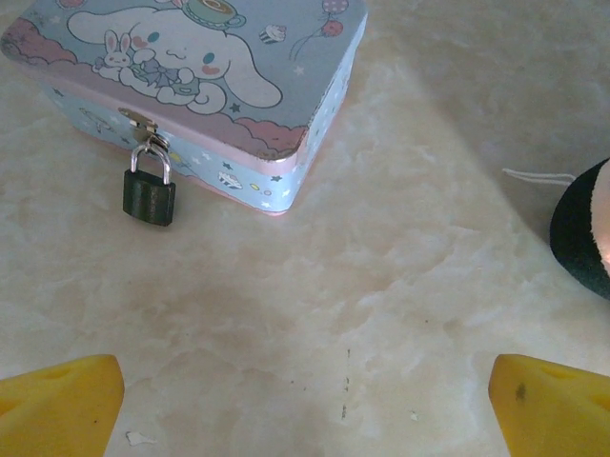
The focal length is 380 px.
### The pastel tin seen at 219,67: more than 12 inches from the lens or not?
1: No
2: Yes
1

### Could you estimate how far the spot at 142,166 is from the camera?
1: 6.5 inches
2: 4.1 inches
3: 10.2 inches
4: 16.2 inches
3

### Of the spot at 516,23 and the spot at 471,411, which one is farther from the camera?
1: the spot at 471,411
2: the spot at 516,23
2

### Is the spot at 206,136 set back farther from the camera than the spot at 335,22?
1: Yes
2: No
2

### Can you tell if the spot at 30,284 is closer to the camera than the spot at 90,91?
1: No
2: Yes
1

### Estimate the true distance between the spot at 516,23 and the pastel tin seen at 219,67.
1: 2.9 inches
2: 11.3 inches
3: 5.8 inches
2

